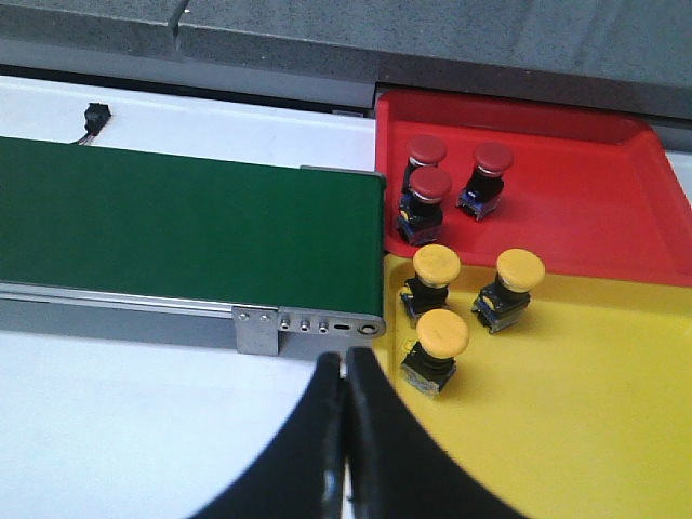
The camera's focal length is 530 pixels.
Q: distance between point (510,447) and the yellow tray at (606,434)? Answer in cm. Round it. about 8cm
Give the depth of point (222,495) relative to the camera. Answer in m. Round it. about 0.07m
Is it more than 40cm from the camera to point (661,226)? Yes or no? yes
